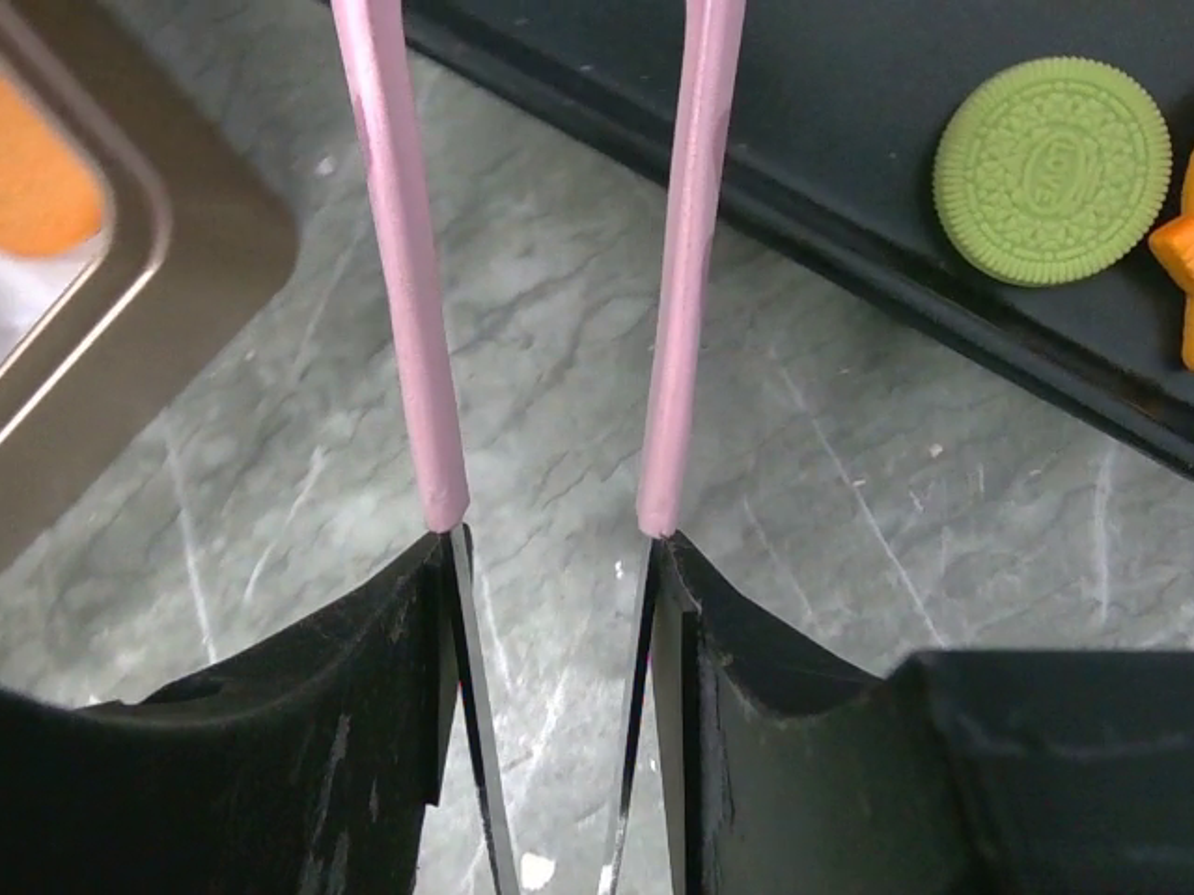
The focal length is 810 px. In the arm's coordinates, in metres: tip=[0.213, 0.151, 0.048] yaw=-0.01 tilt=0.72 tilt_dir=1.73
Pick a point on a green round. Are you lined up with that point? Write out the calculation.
Green round: pixel (1053, 153)
Going straight down, the gripper lands at: (597, 495)
Gap right in the image ~ 0.092 m
Gap up in the image ~ 0.073 m
Image right, in the arm's axes = (cos(yaw), sin(yaw)) = (cos(-0.01), sin(-0.01)) = (1.000, -0.010)
Image up, in the arm's axes = (-sin(yaw), cos(yaw)) = (0.010, 1.000)
Move = gap right * image right + gap up * image up = 0.092 * (1.000, -0.010) + 0.073 * (0.010, 1.000) = (0.093, 0.072) m
New position = tip + move = (0.213, 0.151) + (0.093, 0.072) = (0.306, 0.223) m
Distance to move = sqrt(0.093**2 + 0.072**2) = 0.118 m
Lined up (within 0.02 m)? 0.118 >= 0.02, so no
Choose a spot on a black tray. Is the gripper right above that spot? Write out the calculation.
Black tray: pixel (860, 73)
Going straight down, the gripper lands at: (597, 495)
Gap right in the image ~ 0.056 m
Gap up in the image ~ 0.092 m
Image right, in the arm's axes = (cos(yaw), sin(yaw)) = (cos(-0.01), sin(-0.01)) = (1.000, -0.010)
Image up, in the arm's axes = (-sin(yaw), cos(yaw)) = (0.010, 1.000)
Move = gap right * image right + gap up * image up = 0.056 * (1.000, -0.010) + 0.092 * (0.010, 1.000) = (0.057, 0.091) m
New position = tip + move = (0.213, 0.151) + (0.057, 0.091) = (0.270, 0.242) m
Distance to move = sqrt(0.057**2 + 0.091**2) = 0.107 m
Lined up (within 0.02 m)? 0.107 >= 0.02, so no
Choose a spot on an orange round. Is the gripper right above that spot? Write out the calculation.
Orange round: pixel (21, 185)
Going straight down, the gripper lands at: (597, 495)
Gap right in the image ~ -0.131 m
Gap up in the image ~ 0.072 m
Image right, in the arm's axes = (cos(yaw), sin(yaw)) = (cos(-0.01), sin(-0.01)) = (1.000, -0.010)
Image up, in the arm's axes = (-sin(yaw), cos(yaw)) = (0.010, 1.000)
Move = gap right * image right + gap up * image up = -0.131 * (1.000, -0.010) + 0.072 * (0.010, 1.000) = (-0.130, 0.073) m
New position = tip + move = (0.213, 0.151) + (-0.130, 0.073) = (0.083, 0.224) m
Distance to move = sqrt((-0.130)**2 + 0.073**2) = 0.149 m
Lined up (within 0.02 m)? 0.149 >= 0.02, so no
